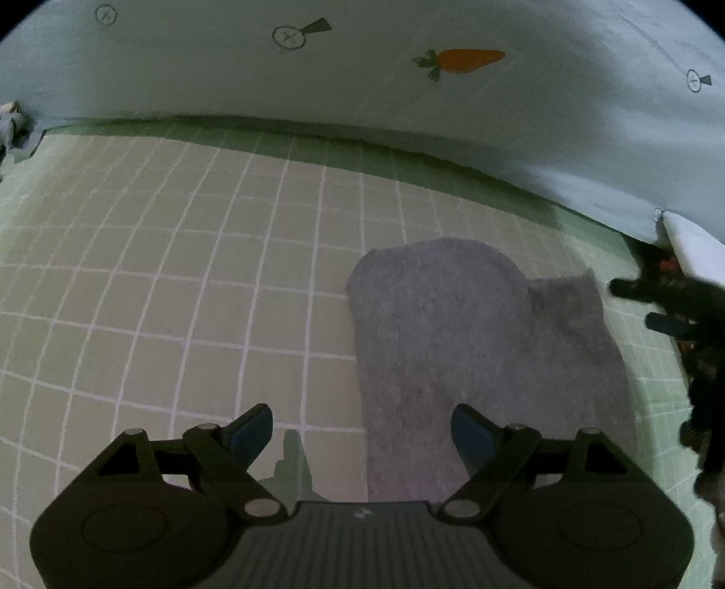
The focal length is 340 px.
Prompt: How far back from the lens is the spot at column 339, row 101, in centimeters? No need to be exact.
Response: 25 centimeters

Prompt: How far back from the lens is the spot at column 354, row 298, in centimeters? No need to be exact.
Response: 22 centimeters

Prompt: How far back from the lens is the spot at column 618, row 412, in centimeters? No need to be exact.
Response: 23 centimeters

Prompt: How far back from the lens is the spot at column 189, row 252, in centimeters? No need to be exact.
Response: 22 centimeters

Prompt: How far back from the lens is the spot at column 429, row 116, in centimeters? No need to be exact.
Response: 26 centimeters

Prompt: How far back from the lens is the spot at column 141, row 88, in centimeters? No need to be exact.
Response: 22 centimeters

